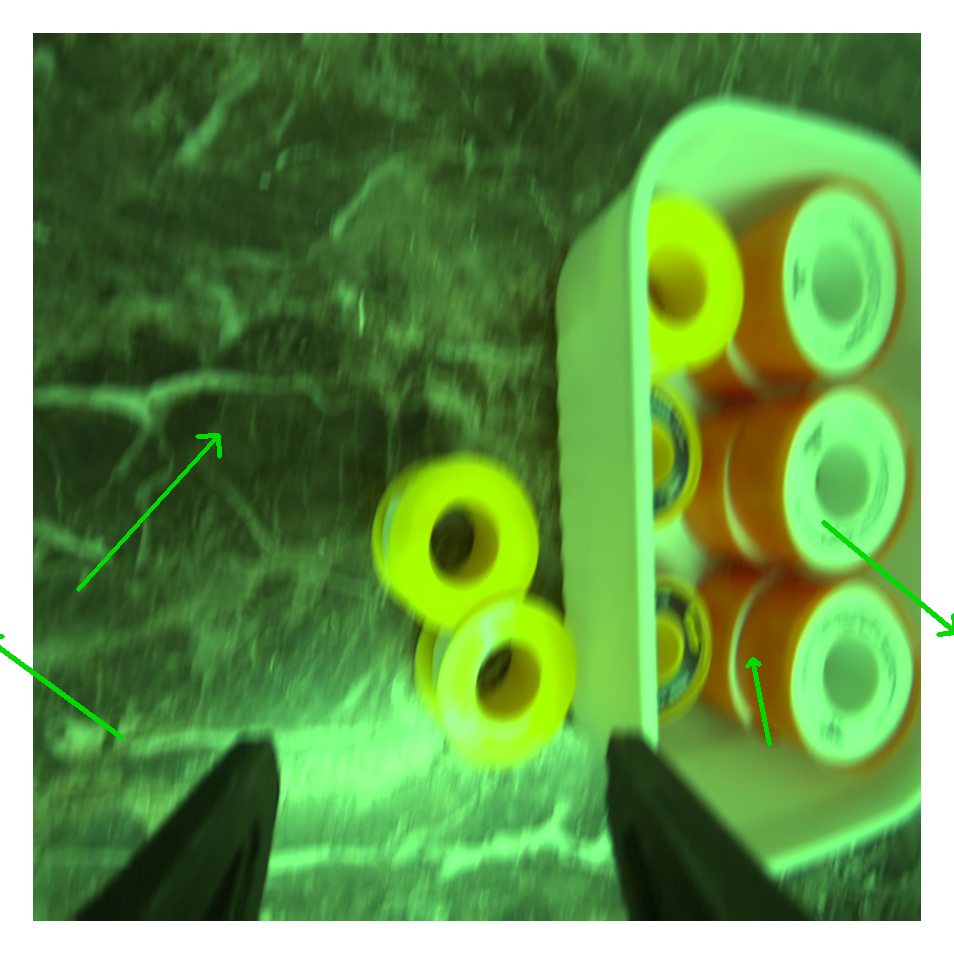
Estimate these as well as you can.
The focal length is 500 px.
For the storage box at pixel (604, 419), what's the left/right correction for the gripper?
57 millimeters to the right.
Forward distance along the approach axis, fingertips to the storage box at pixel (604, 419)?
98 millimeters.
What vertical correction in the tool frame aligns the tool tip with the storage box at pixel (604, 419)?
27 millimeters up.
